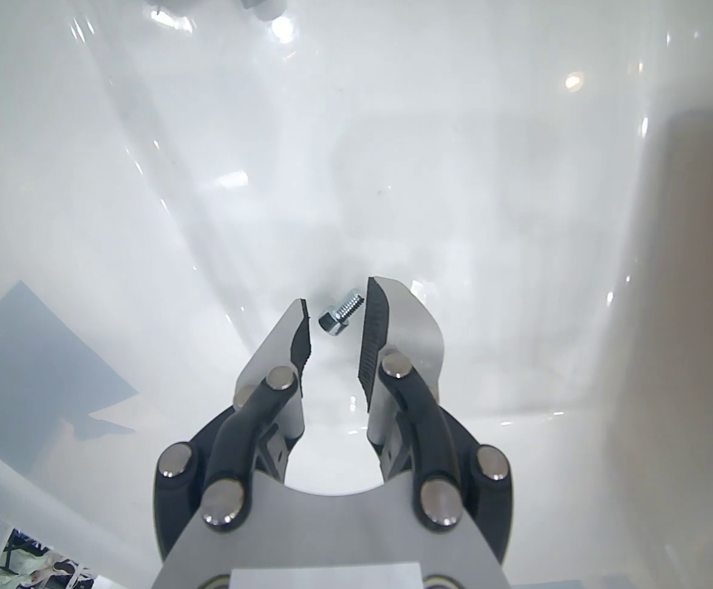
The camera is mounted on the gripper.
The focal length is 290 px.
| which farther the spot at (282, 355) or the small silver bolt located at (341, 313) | the small silver bolt located at (341, 313) |
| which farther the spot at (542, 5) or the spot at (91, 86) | the spot at (91, 86) |
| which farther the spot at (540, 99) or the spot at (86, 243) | the spot at (86, 243) |
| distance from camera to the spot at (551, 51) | 79 mm |
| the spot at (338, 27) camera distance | 81 mm |
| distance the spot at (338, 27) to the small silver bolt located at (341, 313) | 108 mm |
